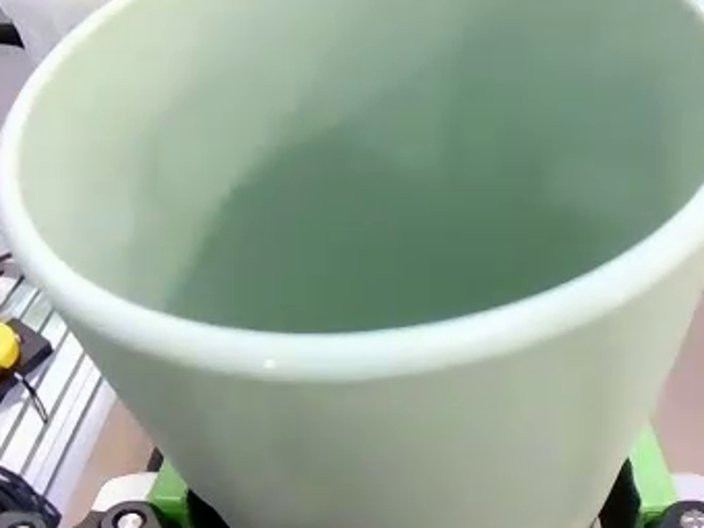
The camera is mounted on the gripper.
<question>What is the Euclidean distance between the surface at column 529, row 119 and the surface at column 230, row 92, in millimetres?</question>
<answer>The surface at column 529, row 119 and the surface at column 230, row 92 are 49 millimeters apart.</answer>
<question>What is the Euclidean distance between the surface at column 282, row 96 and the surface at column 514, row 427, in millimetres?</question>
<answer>The surface at column 282, row 96 and the surface at column 514, row 427 are 75 millimeters apart.</answer>
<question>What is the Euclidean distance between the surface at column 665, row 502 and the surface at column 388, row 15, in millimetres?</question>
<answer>The surface at column 665, row 502 and the surface at column 388, row 15 are 91 millimeters apart.</answer>
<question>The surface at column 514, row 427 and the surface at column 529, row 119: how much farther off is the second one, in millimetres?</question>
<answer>Along the optical axis, the surface at column 529, row 119 is offset behind the surface at column 514, row 427 by 49 millimeters.</answer>
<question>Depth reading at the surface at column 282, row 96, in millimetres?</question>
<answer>The distance between the lens and the surface at column 282, row 96 is 124 millimeters.</answer>
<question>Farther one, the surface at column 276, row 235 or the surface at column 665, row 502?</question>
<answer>Of the pair the surface at column 276, row 235 and the surface at column 665, row 502, the one farther out is the surface at column 276, row 235.</answer>
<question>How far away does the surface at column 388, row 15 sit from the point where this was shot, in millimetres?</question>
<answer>The camera sees the surface at column 388, row 15 at a depth of 118 millimeters.</answer>
